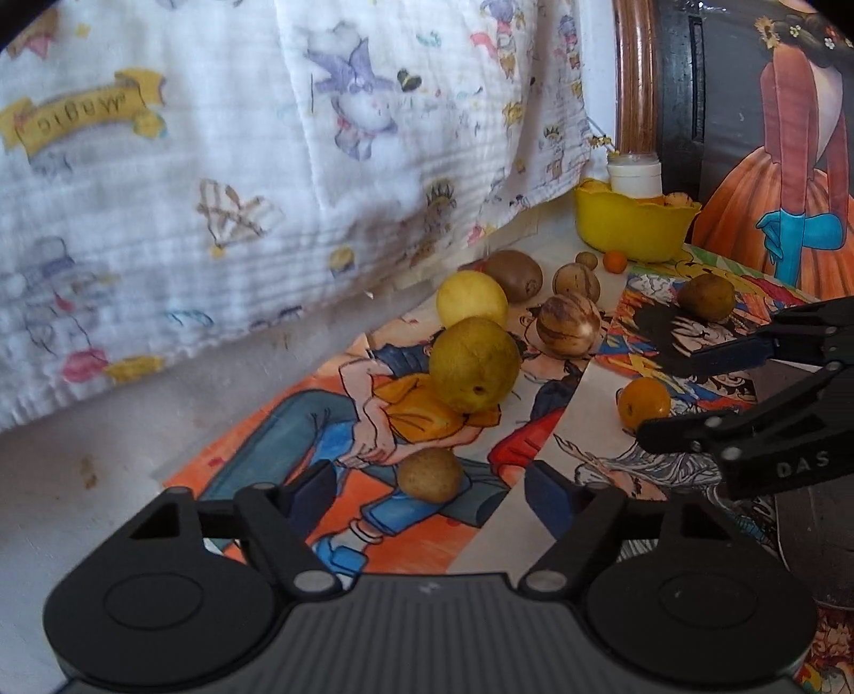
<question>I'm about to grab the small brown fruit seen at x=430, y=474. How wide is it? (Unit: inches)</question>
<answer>1.2 inches.</answer>
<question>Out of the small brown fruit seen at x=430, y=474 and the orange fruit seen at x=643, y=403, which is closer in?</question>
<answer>The small brown fruit.</answer>
